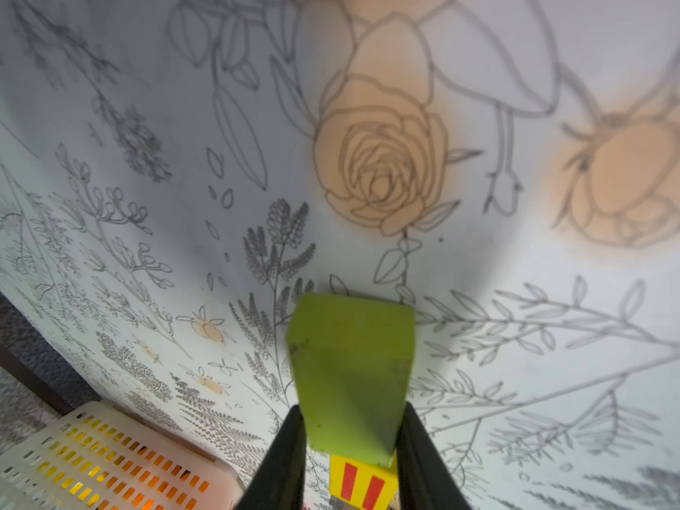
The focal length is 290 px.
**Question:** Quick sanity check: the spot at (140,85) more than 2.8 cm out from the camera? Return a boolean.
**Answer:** True

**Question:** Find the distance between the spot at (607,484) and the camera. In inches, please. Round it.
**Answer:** 3 in

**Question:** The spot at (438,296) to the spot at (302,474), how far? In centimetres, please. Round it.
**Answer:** 7 cm

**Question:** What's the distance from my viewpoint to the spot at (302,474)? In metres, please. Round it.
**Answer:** 0.09 m

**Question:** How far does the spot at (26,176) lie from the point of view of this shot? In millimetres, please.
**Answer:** 115 mm

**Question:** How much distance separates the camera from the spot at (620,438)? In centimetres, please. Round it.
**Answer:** 7 cm

